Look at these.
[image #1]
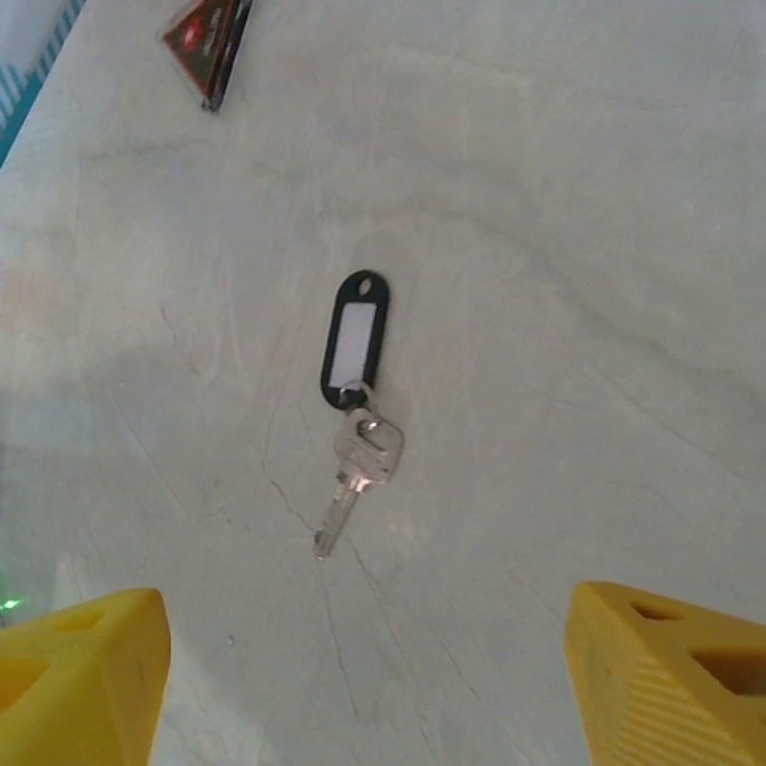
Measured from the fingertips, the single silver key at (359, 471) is 12 centimetres away.
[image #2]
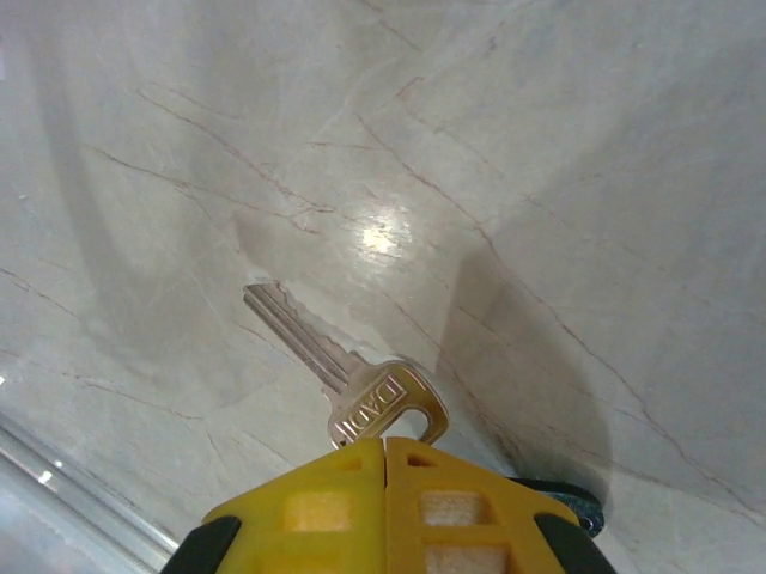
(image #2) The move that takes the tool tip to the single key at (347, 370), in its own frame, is 1 centimetre to the left, 1 centimetre up and 2 centimetres forward.
